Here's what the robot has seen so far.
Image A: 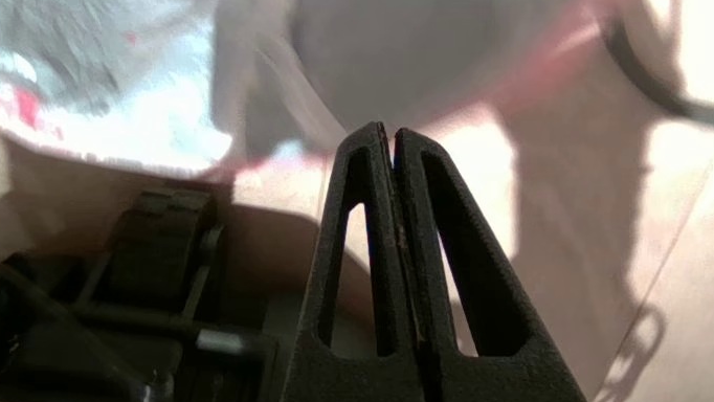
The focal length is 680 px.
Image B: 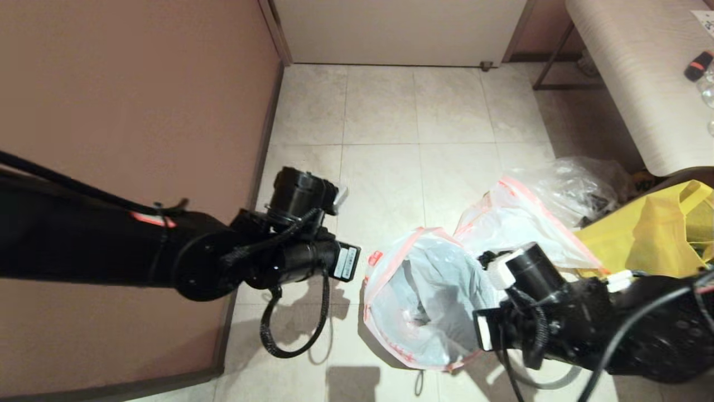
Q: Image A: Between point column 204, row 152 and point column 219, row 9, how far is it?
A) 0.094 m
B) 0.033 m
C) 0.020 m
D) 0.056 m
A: D
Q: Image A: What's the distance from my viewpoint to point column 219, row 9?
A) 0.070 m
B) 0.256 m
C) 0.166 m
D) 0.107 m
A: B
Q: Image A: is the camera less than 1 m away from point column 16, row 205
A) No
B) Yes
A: B
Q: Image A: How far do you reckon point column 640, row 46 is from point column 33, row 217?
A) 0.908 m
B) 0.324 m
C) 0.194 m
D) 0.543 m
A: D
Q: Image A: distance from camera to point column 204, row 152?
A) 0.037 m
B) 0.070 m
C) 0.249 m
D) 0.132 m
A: C
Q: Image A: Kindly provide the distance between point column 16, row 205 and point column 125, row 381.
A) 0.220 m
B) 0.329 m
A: B
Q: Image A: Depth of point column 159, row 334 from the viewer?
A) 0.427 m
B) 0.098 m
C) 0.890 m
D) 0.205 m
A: A
